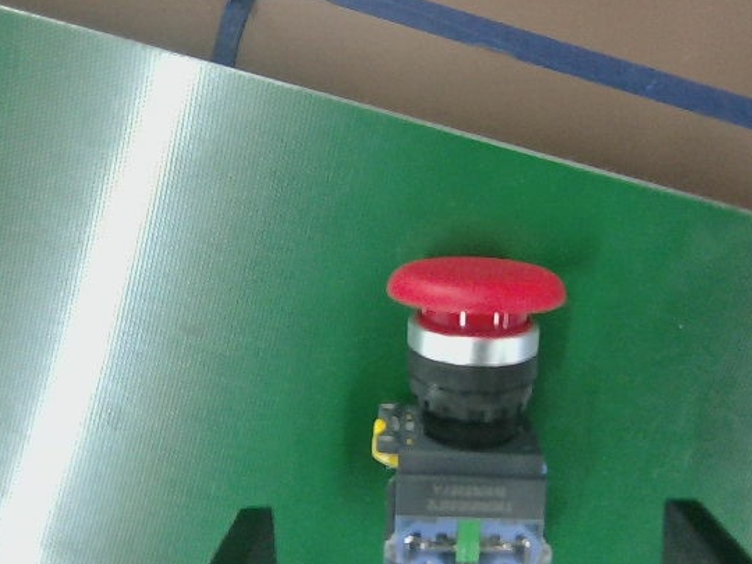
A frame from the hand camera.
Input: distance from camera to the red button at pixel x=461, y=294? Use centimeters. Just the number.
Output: 14
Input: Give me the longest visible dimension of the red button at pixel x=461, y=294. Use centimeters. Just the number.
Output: 4
